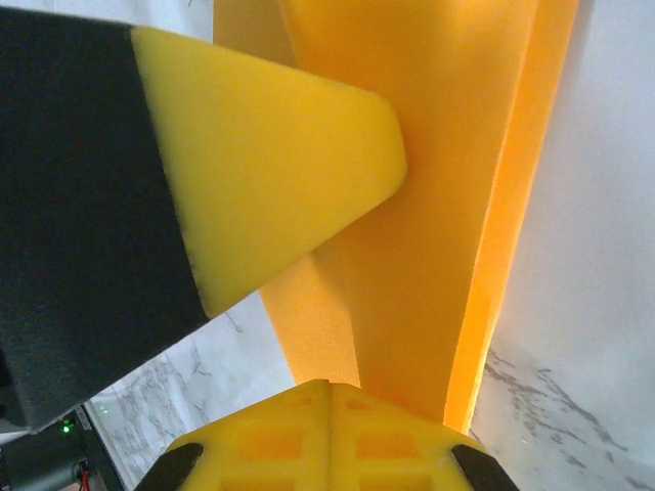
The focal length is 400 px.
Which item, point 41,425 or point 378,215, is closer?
point 41,425

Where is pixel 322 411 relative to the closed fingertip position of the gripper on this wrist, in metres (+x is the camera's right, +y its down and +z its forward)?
(-0.001, -0.006, -0.019)

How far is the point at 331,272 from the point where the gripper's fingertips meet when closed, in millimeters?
31

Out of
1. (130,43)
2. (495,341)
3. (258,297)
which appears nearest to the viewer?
(130,43)

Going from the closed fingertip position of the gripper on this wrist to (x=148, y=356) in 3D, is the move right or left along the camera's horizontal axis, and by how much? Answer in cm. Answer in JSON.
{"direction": "left", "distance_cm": 2.3}

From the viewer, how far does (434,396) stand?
79mm

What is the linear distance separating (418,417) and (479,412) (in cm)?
1.3

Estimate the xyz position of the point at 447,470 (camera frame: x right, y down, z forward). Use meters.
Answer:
(0.017, 0.031, 0.057)

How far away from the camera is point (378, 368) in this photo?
0.286 ft

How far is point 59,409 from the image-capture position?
0.176 ft

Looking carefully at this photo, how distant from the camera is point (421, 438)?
6.6 cm

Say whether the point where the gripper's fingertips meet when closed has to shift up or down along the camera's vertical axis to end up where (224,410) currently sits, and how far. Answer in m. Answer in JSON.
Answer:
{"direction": "down", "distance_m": 0.028}

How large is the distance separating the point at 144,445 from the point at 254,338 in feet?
0.594

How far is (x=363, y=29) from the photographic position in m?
0.073

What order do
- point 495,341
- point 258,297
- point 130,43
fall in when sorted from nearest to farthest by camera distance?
1. point 130,43
2. point 495,341
3. point 258,297

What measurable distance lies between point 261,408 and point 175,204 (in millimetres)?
47

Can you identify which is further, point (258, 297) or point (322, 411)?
point (258, 297)

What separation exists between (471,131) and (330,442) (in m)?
0.054

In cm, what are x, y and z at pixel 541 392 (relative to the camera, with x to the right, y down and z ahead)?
(3.6, 2.4, 6.7)

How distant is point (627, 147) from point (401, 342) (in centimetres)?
5.0

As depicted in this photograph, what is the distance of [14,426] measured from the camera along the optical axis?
0.061 m

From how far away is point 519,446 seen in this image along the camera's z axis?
71mm

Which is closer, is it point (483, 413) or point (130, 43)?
point (130, 43)

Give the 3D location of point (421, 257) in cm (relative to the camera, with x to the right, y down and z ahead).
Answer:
(1.7, 0.2, 7.4)

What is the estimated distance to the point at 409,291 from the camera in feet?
0.254

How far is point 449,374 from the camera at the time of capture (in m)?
0.076
